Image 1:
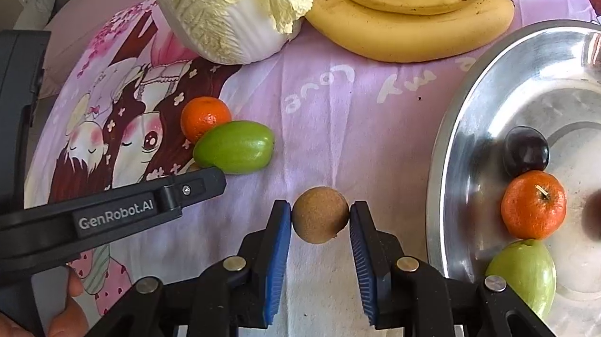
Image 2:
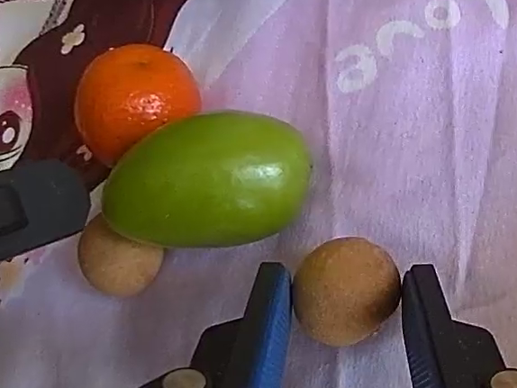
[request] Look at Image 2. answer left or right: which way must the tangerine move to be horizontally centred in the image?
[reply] right
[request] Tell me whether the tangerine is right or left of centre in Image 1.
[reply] right
